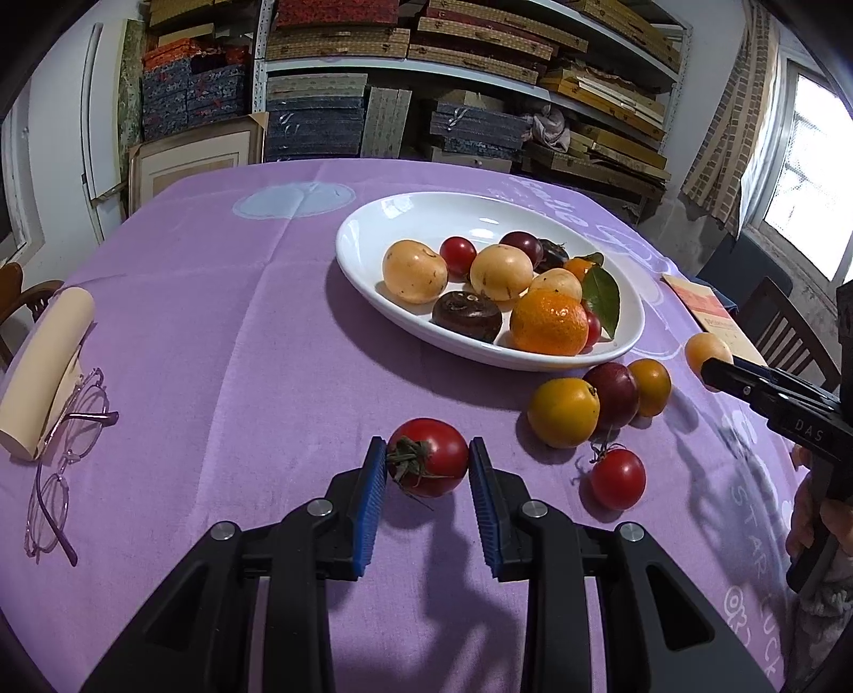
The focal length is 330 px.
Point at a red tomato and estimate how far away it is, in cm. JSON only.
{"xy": [427, 453], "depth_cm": 10.4}
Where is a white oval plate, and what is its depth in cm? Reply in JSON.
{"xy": [427, 217], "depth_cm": 30.8}
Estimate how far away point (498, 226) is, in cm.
32.8
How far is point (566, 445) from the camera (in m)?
0.15
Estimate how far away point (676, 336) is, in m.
0.28
